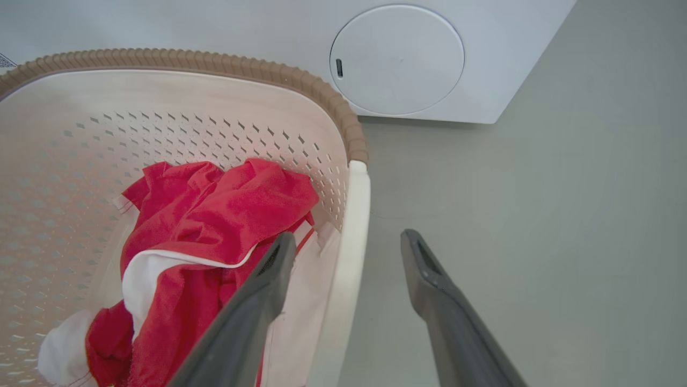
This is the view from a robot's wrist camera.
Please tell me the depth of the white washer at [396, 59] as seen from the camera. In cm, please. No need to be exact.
Around 19 cm.
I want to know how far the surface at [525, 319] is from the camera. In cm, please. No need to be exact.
24 cm, roughly.
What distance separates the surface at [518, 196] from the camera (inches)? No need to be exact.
About 11 in from the camera.
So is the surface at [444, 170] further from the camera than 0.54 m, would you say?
No.
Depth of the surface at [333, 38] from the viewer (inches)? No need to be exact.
Maybe 7 in.
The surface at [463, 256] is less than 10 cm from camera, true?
No.
